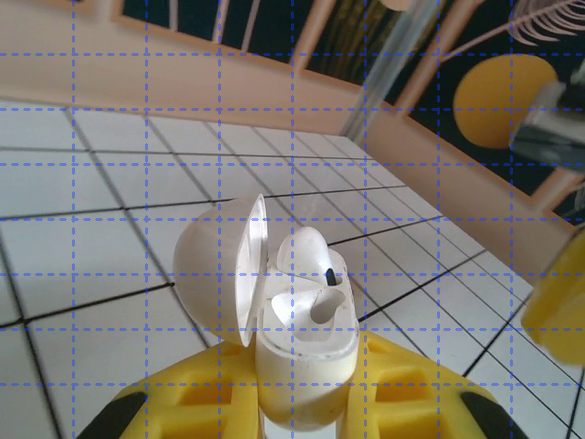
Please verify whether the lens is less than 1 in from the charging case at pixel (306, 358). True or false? false
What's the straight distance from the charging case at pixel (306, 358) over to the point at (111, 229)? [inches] 12 in
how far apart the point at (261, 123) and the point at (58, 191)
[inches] 18 in
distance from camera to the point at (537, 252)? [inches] 27 in
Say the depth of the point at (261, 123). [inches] 29 in
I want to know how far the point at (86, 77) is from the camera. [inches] 19 in
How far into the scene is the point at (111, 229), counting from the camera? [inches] 13 in
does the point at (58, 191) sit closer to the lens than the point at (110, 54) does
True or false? true
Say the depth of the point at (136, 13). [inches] 18 in
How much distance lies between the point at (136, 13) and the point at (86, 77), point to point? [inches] 4 in
